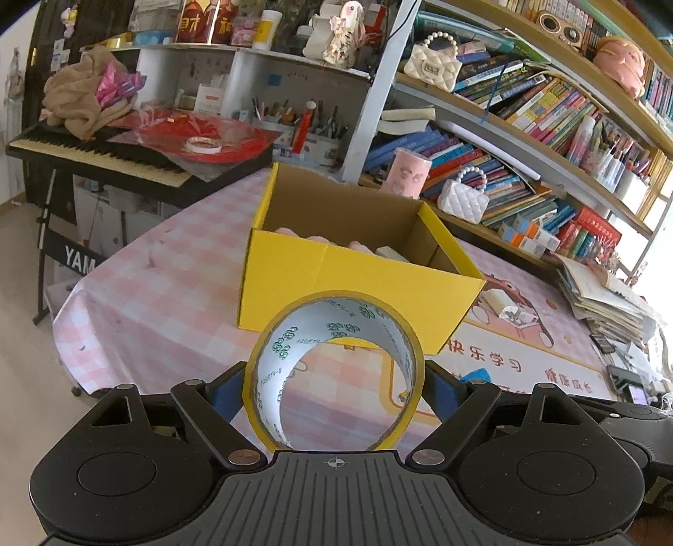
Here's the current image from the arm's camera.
How far would I have to move to get from the point at column 479, row 529 to the point at column 499, row 113 in a straight line, in mm?
About 883 mm.
How far would I have to move to get from the point at column 96, row 244 to the point at column 345, row 219 in a straight line, in mm?
About 1202 mm.
How far would I have to move to get from the point at column 222, row 209 to the point at column 551, row 212 in a straight line, in mm?
About 853 mm.
How far off is the point at column 551, row 212 from whoever took this picture, in mm?
About 736 mm.
I'm trying to figure out if the point at column 345, row 219 or the point at column 479, row 529 is closer to the camera. Which?
The point at column 479, row 529.
Judge whether the point at column 96, row 244 lies more than 800 mm away from the camera. True or false?
True.
